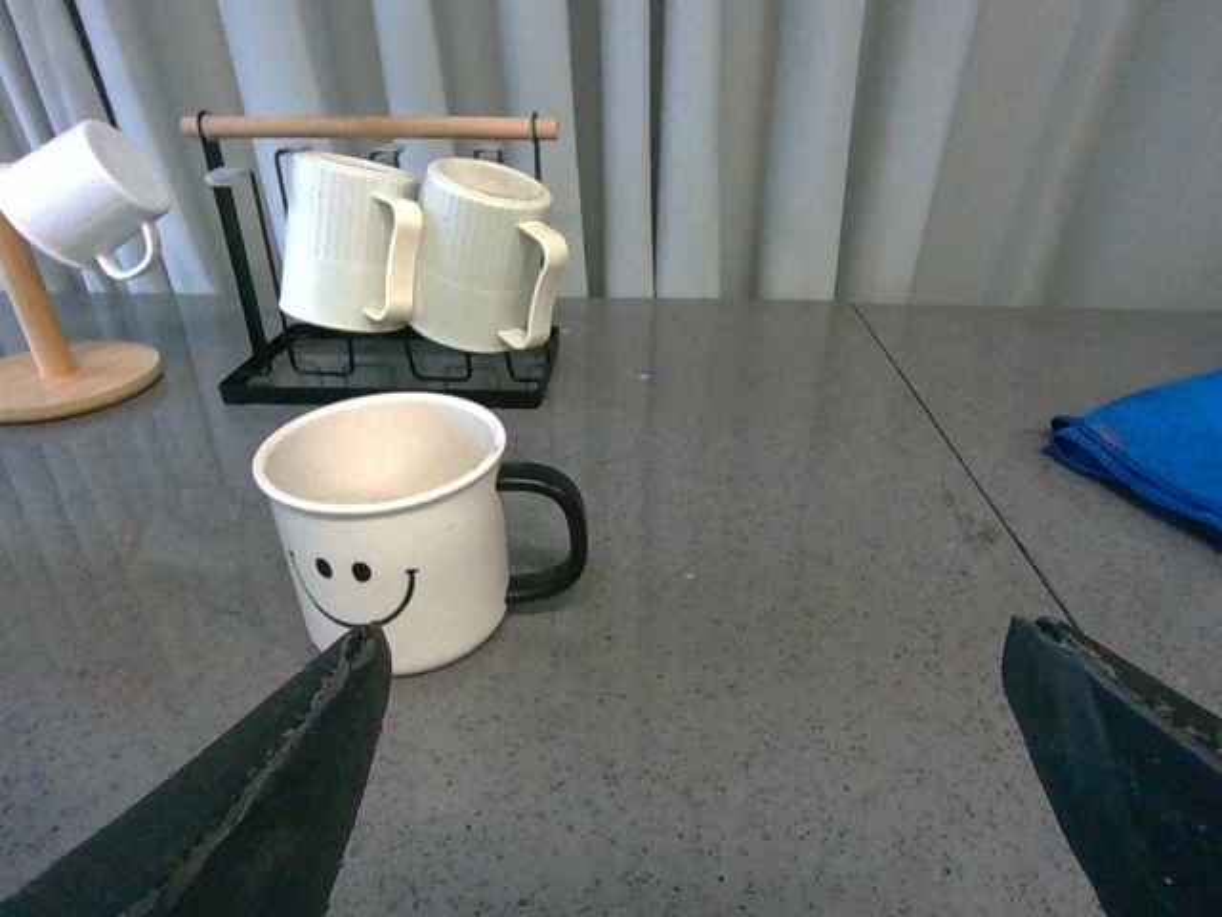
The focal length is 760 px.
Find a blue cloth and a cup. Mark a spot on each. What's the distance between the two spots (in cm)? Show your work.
Blue cloth: at (1156, 446), depth: about 41.6 cm
Cup: at (396, 526), depth: about 26.1 cm
Offset in the image plane: about 37.6 cm
Depth offset = 41.6 - 26.1 = 15.5 cm
Distance = sqrt(offset in the image plane^2 + depth offset^2) = sqrt(37.6^2 + 15.5^2) = 40.7 cm
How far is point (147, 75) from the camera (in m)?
0.66
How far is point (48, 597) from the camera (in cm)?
34.0
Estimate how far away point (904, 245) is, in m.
0.70
